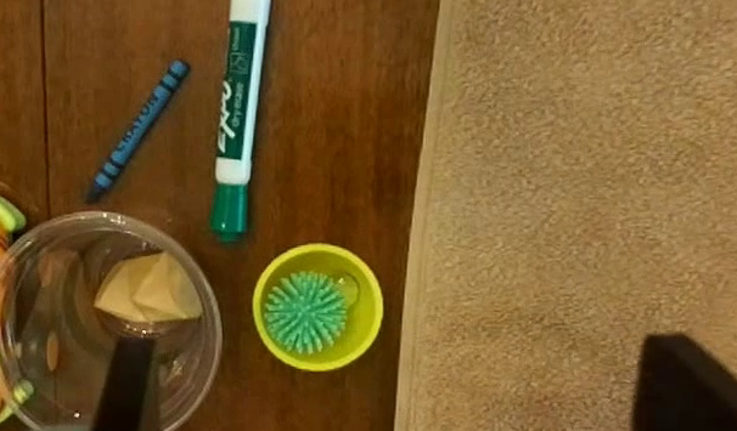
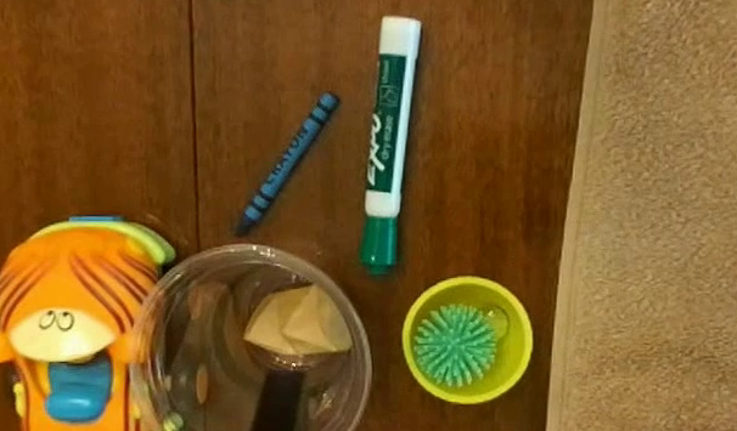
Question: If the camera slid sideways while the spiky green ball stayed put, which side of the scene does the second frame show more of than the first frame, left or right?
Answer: Left.

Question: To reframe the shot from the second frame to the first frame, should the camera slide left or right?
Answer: Right.

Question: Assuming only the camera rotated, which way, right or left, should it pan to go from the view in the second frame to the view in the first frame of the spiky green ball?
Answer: Right.

